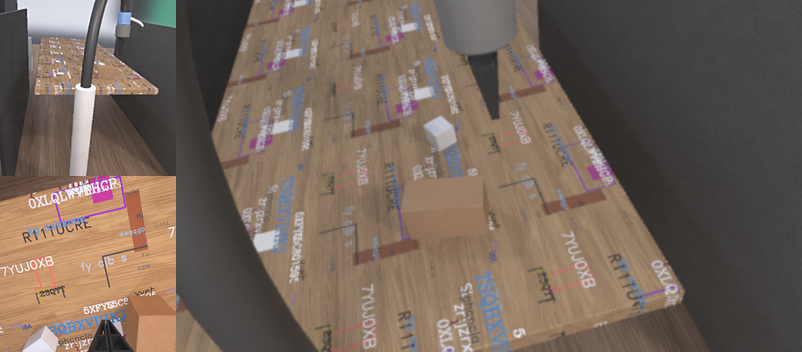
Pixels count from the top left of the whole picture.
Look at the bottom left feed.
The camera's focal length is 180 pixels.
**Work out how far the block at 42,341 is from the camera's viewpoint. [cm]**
About 25.1 centimetres from the camera.

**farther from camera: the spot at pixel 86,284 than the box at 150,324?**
Yes

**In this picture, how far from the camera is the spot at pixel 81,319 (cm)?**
The camera is 27.7 centimetres from the spot at pixel 81,319.

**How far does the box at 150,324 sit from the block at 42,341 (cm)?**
Roughly 15.1 centimetres.

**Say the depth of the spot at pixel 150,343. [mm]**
That's 221 millimetres.

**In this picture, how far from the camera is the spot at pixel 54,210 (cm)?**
23.6 centimetres, roughly.

